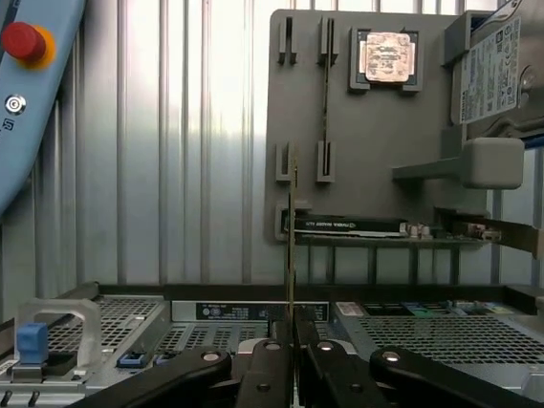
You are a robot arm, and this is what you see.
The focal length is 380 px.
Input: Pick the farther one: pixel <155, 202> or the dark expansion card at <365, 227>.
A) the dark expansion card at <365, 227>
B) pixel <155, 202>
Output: B) pixel <155, 202>
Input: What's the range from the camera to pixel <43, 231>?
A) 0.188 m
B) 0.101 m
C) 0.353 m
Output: C) 0.353 m
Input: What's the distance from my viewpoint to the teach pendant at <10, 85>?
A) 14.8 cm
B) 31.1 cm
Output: B) 31.1 cm
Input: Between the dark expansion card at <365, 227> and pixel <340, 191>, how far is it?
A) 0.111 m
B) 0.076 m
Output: B) 0.076 m
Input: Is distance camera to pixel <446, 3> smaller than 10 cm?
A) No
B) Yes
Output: A) No
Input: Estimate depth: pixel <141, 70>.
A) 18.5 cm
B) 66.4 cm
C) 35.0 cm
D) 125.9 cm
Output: C) 35.0 cm
